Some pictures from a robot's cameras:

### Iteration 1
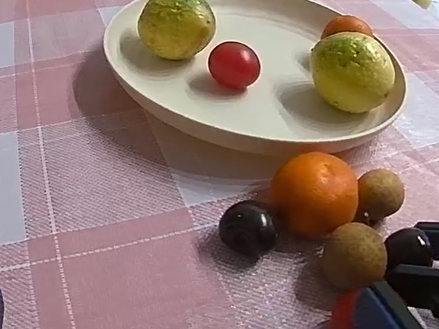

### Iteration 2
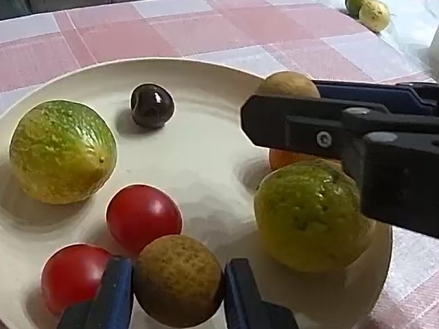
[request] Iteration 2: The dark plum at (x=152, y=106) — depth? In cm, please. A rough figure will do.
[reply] 24 cm
